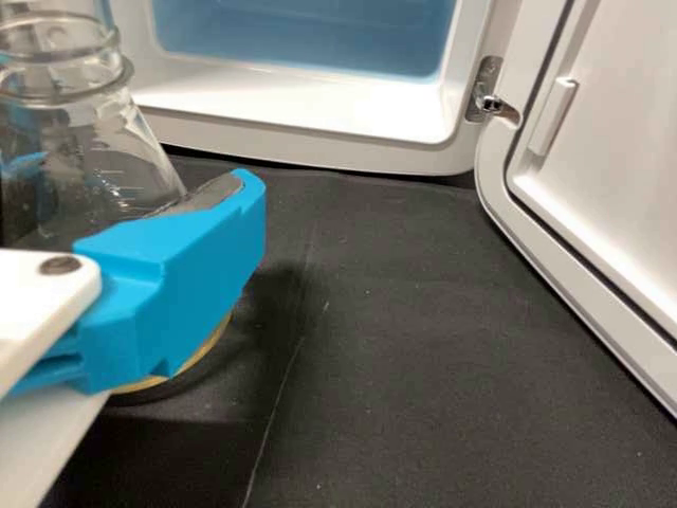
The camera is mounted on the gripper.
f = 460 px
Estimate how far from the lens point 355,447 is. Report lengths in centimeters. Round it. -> Point 355,447 sits about 16 centimeters away.
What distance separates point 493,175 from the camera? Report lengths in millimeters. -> The depth is 241 millimeters.
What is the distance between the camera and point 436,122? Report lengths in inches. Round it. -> Somewhere near 11 inches.
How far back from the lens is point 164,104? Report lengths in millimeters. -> Estimated at 272 millimeters.
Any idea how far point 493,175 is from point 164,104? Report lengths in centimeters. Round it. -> Just about 19 centimeters.
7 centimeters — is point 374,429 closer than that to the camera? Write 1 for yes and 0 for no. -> 0
